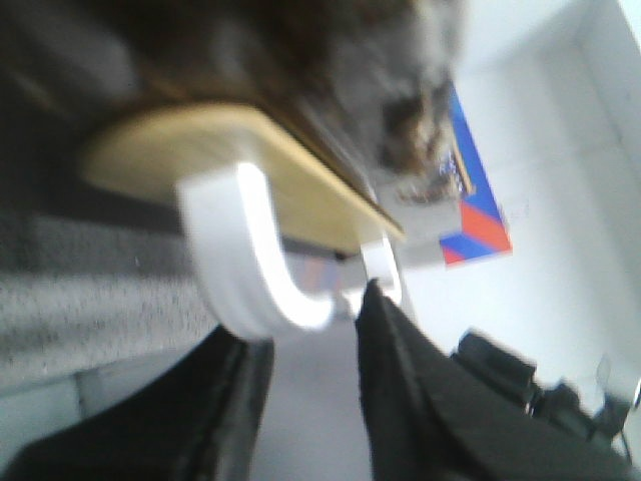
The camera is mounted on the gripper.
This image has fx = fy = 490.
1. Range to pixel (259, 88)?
0.068 meters
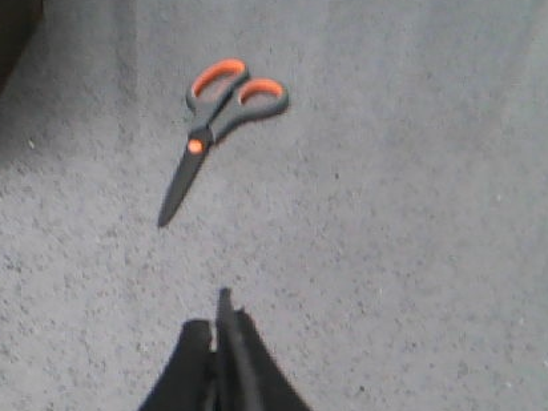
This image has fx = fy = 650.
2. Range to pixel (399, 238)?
0.438 meters
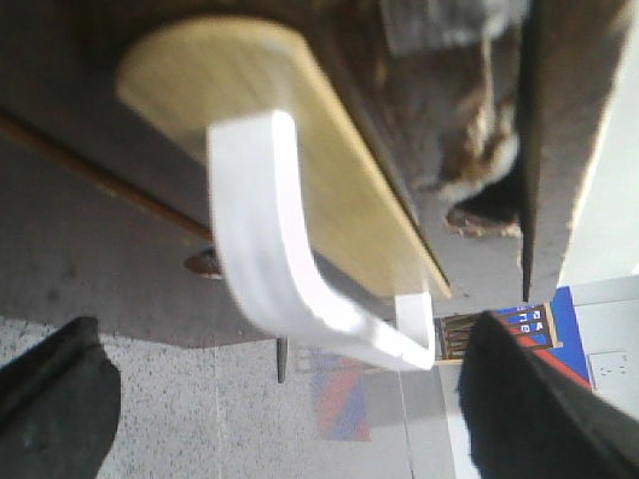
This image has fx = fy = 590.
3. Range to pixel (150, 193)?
0.130 meters
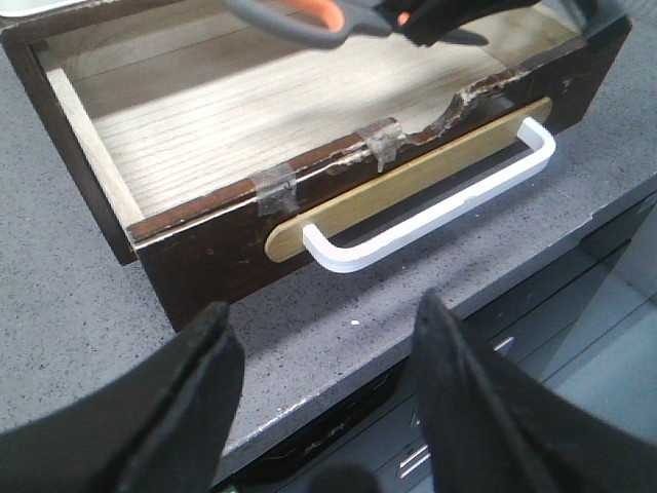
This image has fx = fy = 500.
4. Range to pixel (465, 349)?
0.094 meters
